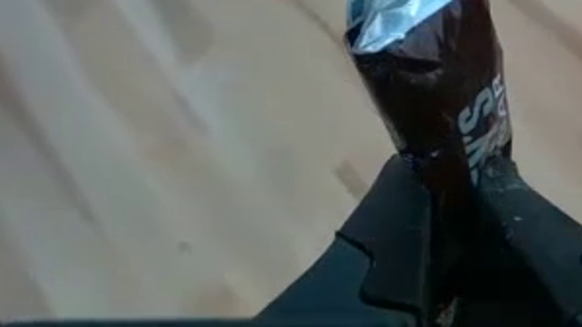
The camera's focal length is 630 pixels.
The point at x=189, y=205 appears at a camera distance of 0.41 metres.
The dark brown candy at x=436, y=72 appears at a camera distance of 0.09 metres.
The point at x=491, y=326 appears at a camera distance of 0.08 metres.
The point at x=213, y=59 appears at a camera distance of 0.44 metres.
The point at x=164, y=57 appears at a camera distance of 0.46 metres.
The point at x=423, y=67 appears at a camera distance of 0.09 metres.
